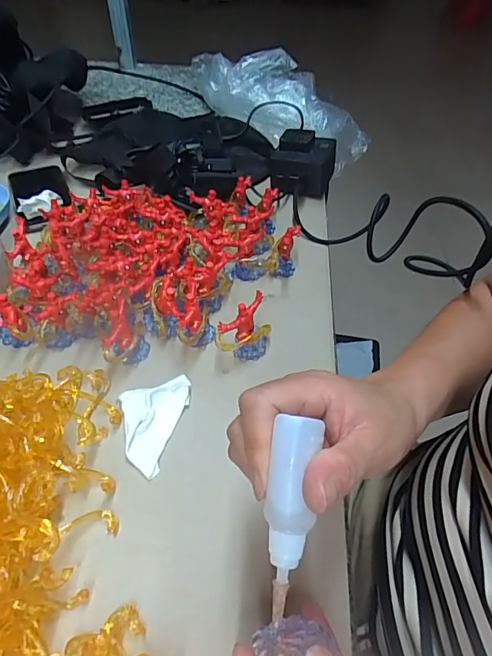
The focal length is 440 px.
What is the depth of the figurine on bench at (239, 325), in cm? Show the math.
Edges: (256, 290), (256, 360)
Actual size ≈ 6.1 cm
Size in the image = 360 - 290 = 70 px
Depth = focal length * actual size / size in the image = 440 * 6.1 / 70 = 38.3 cm
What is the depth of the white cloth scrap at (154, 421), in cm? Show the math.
Edges: (150, 387), (150, 479)
Actual size ≈ 7.2 cm
Size in the image = 479 - 387 = 92 px
Depth = focal length * actual size / size in the image = 440 * 7.2 / 92 = 34.4 cm
